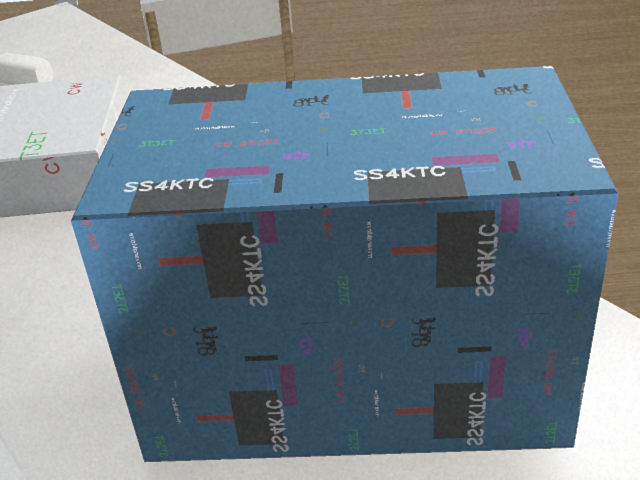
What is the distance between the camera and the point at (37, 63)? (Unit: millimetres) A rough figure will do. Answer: 435mm
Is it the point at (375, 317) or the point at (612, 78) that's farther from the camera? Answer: The point at (612, 78)
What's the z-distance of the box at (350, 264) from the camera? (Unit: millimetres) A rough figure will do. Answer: 185mm
